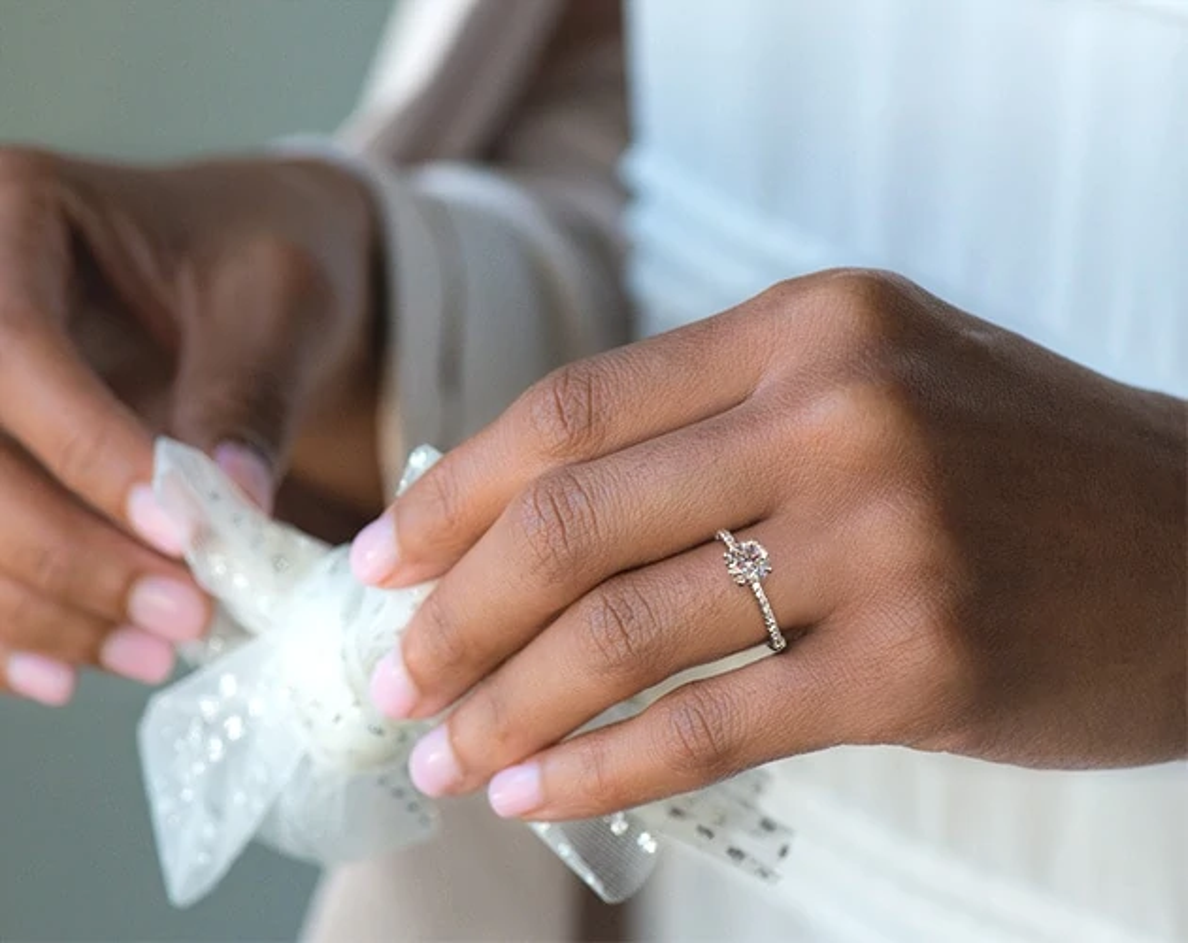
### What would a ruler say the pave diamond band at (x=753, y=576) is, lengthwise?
1.9 cm

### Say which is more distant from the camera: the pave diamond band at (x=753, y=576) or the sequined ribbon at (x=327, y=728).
The sequined ribbon

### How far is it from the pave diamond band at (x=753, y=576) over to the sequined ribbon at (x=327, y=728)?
8.9 cm

